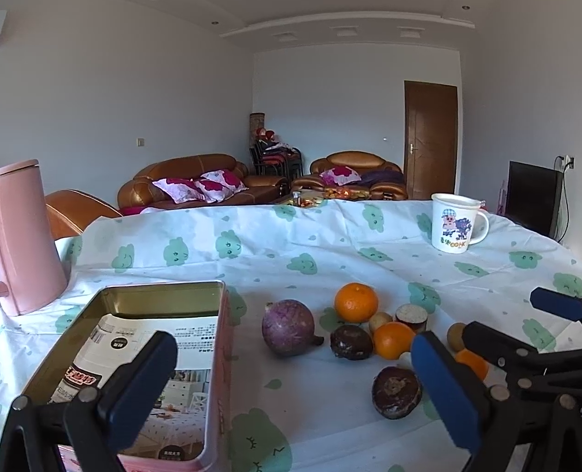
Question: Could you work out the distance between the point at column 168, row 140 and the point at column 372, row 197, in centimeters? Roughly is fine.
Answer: roughly 249 cm

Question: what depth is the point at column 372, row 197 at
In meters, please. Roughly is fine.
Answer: roughly 3.18 m

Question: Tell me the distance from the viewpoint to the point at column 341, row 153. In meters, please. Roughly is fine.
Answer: roughly 4.09 m

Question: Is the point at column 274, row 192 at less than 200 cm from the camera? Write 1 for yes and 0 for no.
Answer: 0

